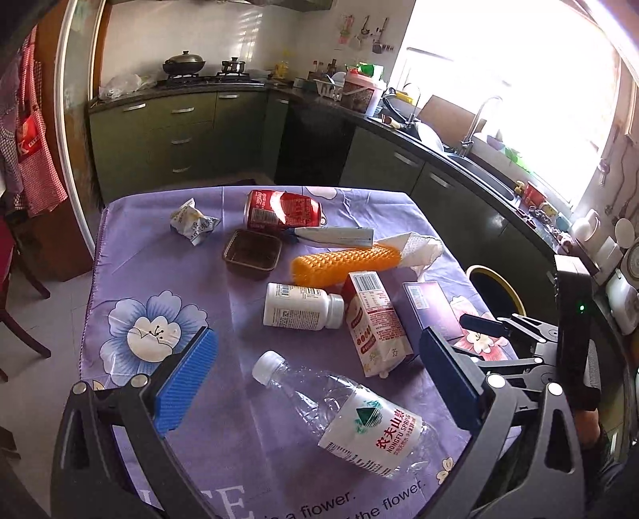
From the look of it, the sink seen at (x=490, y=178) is 37.5 inches from the camera.
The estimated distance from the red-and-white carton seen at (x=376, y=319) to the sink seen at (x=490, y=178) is 46.1 inches.
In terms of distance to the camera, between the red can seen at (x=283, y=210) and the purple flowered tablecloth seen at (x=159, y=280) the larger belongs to the red can.
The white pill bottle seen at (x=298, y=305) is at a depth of 9.6 inches.
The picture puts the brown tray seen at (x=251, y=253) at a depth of 12.4 inches.
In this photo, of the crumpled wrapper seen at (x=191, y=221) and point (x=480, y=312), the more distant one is point (x=480, y=312).
